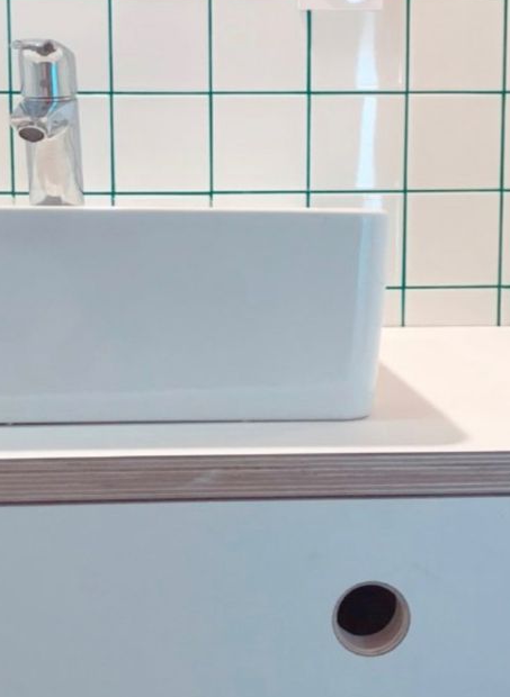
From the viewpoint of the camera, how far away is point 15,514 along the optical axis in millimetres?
544

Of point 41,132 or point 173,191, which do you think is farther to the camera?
point 173,191

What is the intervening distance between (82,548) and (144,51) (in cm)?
64

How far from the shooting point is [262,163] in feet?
3.23

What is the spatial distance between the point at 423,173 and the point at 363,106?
0.38 feet

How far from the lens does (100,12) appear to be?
0.93 m

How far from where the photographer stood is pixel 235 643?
1.86 ft

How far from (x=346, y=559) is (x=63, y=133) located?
53cm

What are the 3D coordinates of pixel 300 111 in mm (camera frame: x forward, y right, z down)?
(976, 57, -298)

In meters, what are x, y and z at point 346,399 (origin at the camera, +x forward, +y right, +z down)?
(0.64, 0.07, 0.04)

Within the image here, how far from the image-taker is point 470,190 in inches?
39.9

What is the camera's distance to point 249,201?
0.99 metres

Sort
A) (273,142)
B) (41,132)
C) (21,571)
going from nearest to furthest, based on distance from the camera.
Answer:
1. (21,571)
2. (41,132)
3. (273,142)

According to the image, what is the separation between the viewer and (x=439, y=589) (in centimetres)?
57

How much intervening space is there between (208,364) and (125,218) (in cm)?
13

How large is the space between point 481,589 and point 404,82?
65 centimetres

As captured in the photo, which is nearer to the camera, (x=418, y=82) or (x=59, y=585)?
(x=59, y=585)

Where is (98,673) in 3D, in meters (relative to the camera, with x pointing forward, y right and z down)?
(0.56, -0.11, 0.23)

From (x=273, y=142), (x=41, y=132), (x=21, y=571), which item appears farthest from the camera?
(x=273, y=142)

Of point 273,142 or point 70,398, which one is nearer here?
point 70,398

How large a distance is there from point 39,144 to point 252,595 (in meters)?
0.52

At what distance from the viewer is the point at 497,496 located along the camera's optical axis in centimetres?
56

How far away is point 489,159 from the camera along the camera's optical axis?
1.01 metres
